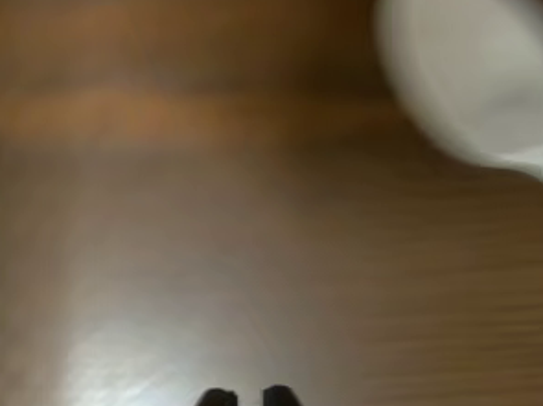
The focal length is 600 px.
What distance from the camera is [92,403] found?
18.1 centimetres

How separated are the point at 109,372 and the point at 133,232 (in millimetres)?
44

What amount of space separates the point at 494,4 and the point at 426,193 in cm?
5.6

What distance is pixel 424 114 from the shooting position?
174mm

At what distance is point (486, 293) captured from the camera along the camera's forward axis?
0.18 meters

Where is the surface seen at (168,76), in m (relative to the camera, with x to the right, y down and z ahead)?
(-0.030, -0.037, 0.173)

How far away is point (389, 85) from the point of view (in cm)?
17.3

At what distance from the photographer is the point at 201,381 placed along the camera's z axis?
18.0 centimetres

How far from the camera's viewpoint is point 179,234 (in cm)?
17.7

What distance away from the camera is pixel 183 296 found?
17.8cm

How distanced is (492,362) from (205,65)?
0.12 m

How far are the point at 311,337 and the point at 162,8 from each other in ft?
0.35

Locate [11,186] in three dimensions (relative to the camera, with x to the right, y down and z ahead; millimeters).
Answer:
(-78, -5, 176)

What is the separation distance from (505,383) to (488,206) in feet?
0.17

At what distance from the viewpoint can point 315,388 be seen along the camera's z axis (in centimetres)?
18.0

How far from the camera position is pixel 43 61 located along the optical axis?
17.3cm

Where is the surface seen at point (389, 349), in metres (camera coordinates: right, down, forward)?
(0.035, 0.044, 0.179)

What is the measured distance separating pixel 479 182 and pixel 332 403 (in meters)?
0.08
